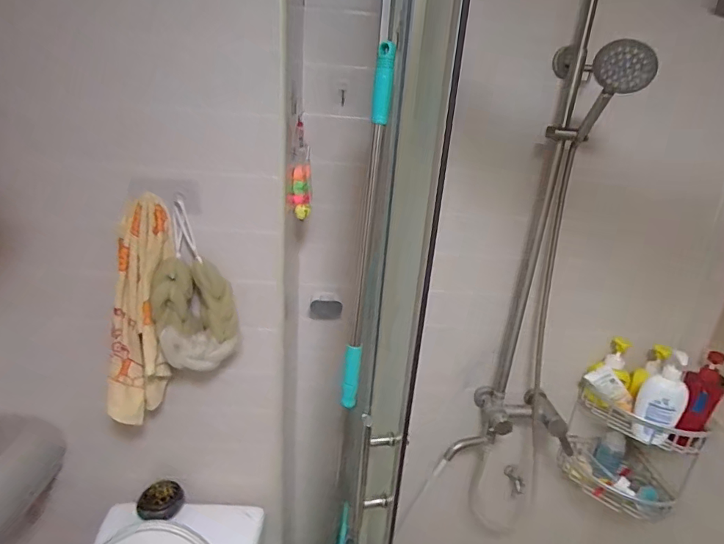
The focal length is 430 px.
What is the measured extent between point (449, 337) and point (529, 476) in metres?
0.487

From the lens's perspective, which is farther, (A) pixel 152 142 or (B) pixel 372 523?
(B) pixel 372 523

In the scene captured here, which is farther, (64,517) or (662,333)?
(662,333)

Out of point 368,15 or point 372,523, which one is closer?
point 372,523

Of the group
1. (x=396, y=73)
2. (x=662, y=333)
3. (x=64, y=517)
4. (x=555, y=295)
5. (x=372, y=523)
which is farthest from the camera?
(x=555, y=295)

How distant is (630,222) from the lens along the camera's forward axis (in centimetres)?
128.0

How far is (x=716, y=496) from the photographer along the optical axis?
1.032 meters

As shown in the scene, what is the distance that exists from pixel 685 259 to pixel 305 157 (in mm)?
1089

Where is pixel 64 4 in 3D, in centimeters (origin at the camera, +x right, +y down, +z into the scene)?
(-47.3, -42.5, 68.1)

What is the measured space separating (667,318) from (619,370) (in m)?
0.263

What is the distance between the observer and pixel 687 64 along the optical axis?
1.105m

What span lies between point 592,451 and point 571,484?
124mm

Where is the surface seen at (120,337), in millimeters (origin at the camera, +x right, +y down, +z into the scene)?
(-438, 118, 777)

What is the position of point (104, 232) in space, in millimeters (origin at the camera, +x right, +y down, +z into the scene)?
(-648, -99, 1080)

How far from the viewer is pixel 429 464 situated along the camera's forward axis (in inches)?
50.30

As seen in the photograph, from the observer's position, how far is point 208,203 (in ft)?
2.421

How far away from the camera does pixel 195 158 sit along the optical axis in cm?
70.9

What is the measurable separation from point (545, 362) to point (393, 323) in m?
0.877

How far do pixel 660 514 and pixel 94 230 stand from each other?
159.5cm

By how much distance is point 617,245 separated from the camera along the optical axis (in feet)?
4.287

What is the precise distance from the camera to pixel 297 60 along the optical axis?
0.838 m

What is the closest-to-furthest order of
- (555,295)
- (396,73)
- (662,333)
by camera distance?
1. (396,73)
2. (662,333)
3. (555,295)

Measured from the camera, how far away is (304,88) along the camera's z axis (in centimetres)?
89.5
